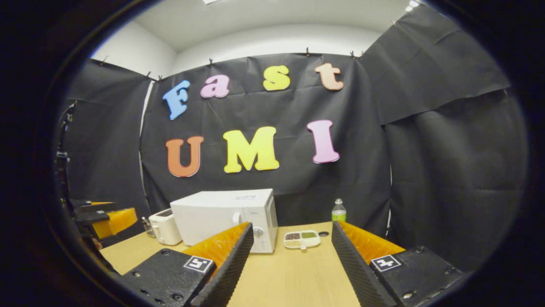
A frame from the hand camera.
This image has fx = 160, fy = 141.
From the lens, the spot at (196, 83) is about 108.2 cm away.
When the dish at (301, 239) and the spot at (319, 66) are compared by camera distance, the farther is the spot at (319, 66).
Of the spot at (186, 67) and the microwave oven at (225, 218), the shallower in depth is the microwave oven at (225, 218).
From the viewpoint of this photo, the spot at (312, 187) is 95.8 cm away.
